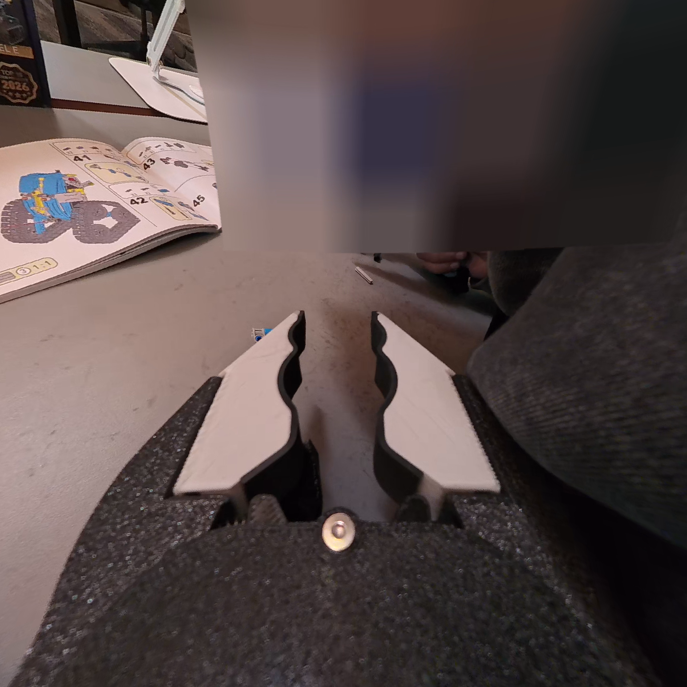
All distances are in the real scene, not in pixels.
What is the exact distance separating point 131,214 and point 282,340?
198mm

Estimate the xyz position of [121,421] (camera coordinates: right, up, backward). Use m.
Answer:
(-0.112, -0.039, -0.147)

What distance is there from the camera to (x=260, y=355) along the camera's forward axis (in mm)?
102

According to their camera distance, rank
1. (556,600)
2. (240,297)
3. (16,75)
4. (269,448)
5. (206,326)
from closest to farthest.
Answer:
1. (556,600)
2. (269,448)
3. (206,326)
4. (240,297)
5. (16,75)

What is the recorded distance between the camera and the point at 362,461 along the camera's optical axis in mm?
185

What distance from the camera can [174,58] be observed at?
2100mm

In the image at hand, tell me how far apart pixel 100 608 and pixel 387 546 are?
46 millimetres

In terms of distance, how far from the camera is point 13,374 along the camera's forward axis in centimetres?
14.2

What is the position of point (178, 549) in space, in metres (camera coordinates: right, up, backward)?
(-0.028, -0.035, -0.049)

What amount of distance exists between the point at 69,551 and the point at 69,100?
42.9cm

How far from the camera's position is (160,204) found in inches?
9.28

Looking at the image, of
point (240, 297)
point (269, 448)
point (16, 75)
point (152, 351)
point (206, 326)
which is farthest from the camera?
point (16, 75)

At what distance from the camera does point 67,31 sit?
126.4 centimetres

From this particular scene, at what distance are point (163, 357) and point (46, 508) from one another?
0.273ft

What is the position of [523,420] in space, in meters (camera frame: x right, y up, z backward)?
(0.045, -0.019, -0.074)

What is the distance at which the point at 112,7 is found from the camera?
2.476 metres

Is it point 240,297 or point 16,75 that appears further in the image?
point 16,75

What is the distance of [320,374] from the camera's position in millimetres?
215

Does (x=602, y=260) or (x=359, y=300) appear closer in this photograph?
(x=602, y=260)

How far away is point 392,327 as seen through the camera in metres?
0.119

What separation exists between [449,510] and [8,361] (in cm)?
20.7

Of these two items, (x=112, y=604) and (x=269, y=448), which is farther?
(x=269, y=448)

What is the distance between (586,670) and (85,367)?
0.209 metres
